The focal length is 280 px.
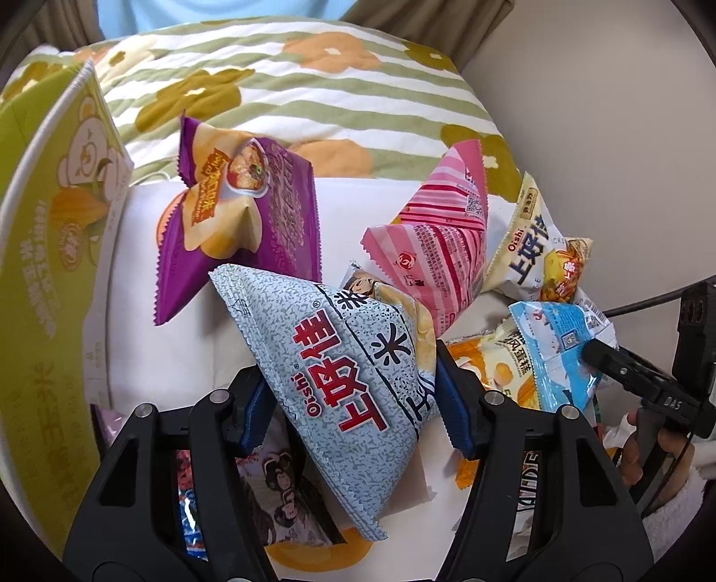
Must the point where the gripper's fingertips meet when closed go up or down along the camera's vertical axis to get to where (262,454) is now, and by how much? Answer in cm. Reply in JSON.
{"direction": "down", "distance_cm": 5.8}

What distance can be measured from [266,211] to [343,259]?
96mm

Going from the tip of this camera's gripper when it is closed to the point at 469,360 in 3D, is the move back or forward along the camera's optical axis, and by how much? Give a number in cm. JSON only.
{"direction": "forward", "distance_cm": 3.5}

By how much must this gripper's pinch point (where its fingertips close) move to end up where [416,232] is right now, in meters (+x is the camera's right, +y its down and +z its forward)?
(0.029, -0.056, 0.003)

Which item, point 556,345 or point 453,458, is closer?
point 556,345

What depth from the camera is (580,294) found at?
0.615 feet

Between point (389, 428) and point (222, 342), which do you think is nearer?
point (389, 428)

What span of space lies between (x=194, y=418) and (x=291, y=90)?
2.169ft

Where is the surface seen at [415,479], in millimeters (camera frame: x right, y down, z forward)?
(40, 140, 148)

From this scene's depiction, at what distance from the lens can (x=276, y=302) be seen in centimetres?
9.0

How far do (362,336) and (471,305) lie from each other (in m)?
0.173

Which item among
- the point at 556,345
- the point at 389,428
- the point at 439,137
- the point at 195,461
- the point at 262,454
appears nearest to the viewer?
the point at 195,461

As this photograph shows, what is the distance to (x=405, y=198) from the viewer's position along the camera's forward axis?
251mm

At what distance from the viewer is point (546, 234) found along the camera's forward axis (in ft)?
0.614

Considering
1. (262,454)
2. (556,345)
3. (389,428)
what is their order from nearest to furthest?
(389,428) → (262,454) → (556,345)

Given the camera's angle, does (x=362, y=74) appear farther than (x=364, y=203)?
Yes

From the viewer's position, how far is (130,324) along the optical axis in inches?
5.74

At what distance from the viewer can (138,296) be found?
154 mm

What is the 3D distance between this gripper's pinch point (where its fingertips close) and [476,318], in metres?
0.142

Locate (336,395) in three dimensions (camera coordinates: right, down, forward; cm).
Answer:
(-0.7, 3.7, 7.9)

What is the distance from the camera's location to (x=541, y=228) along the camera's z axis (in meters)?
0.189

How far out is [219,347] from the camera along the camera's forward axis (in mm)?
163

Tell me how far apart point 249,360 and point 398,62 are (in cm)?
92.5

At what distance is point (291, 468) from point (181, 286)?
0.365 feet

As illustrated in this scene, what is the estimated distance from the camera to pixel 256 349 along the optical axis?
8.2 centimetres

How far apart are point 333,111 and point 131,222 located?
49.3 centimetres

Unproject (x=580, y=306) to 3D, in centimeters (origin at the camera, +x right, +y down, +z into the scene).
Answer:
(18.7, 2.7, 17.5)
